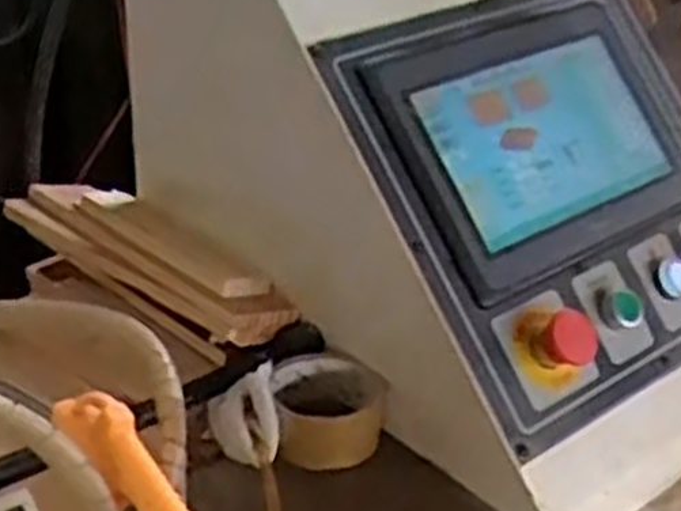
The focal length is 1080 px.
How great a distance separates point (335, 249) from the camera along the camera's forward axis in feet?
2.613

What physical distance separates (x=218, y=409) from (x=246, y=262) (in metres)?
0.160

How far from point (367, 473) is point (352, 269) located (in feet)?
0.477

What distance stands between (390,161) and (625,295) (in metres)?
0.206

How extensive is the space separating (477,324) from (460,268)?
40 millimetres

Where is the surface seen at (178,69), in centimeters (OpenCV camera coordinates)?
(-12.3, -14.1, 81.2)

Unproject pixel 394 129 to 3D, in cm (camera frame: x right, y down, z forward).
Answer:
(3.6, -8.4, 72.5)

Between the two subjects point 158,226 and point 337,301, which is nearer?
point 337,301

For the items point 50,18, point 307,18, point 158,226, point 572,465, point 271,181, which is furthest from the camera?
point 50,18

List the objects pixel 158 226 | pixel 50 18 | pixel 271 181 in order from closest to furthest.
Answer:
pixel 271 181 < pixel 158 226 < pixel 50 18

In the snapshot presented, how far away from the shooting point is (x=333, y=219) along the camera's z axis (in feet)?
2.561

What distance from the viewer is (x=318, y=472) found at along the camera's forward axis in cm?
75.9

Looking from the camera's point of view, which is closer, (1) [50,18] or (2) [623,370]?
(2) [623,370]

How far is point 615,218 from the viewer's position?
862 millimetres

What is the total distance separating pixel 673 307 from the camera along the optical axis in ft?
2.768

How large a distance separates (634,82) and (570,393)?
0.871 feet

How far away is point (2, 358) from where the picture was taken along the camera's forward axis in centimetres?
89.4

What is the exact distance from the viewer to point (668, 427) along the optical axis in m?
0.819

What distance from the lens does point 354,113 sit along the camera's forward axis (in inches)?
28.16

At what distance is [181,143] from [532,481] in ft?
1.265

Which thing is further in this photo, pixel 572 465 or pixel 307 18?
pixel 307 18

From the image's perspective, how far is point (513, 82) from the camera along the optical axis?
2.752 ft

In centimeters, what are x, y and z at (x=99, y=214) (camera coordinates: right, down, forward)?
(-20.9, -3.6, 92.7)
